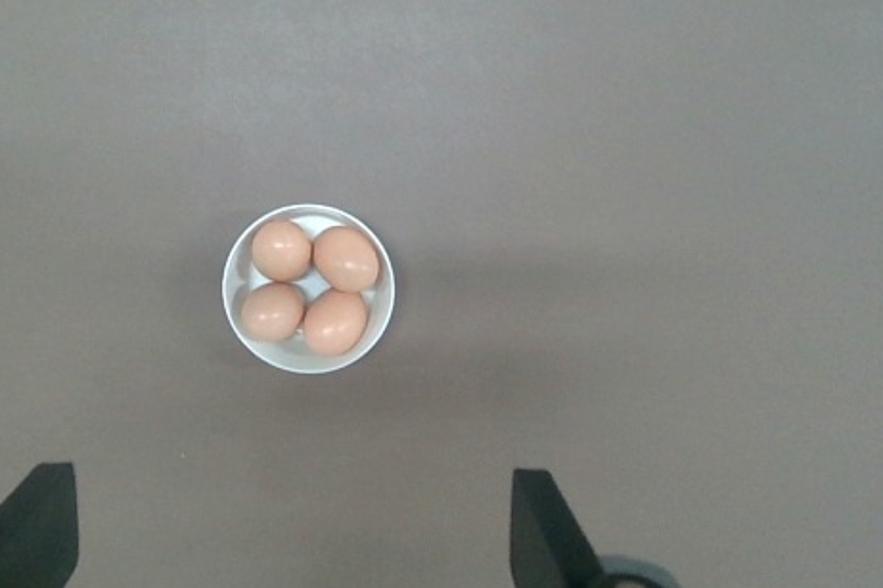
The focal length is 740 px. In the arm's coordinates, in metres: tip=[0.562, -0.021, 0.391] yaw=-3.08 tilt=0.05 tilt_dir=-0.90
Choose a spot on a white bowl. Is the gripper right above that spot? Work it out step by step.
White bowl: at (292, 357)
Going straight down, the gripper lands at: (342, 265)
Gap right in the image ≈ -0.038 m
Gap up in the image ≈ -0.070 m
Image right, in the arm's axes = (cos(yaw), sin(yaw)) = (cos(-3.08), sin(-3.08)) = (-0.998, -0.062)
Image up, in the arm's axes = (-sin(yaw), cos(yaw)) = (0.062, -0.998)
Move = gap right * image right + gap up * image up = -0.038 * (-0.998, -0.062) + (-0.070) * (0.062, -0.998) = (0.034, 0.072) m
New position = tip + move = (0.562, -0.021) + (0.034, 0.072) = (0.596, 0.051) m
Length of the move = sqrt(0.034^2 + 0.072^2) = 0.080 m
Lined up (within 0.02 m)? 0.080 >= 0.02, so no
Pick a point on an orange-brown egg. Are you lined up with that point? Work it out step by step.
Orange-brown egg: at (274, 309)
Going straight down, the gripper lands at: (342, 265)
Gap right in the image ≈ -0.047 m
Gap up in the image ≈ -0.031 m
Image right, in the arm's axes = (cos(yaw), sin(yaw)) = (cos(-3.08), sin(-3.08)) = (-0.998, -0.062)
Image up, in the arm's axes = (-sin(yaw), cos(yaw)) = (0.062, -0.998)
Move = gap right * image right + gap up * image up = -0.047 * (-0.998, -0.062) + (-0.031) * (0.062, -0.998) = (0.045, 0.034) m
New position = tip + move = (0.562, -0.021) + (0.045, 0.034) = (0.607, 0.013) m
Length of the move = sqrt(0.045^2 + 0.034^2) = 0.056 m
Lined up (within 0.02 m)? 0.056 >= 0.02, so no
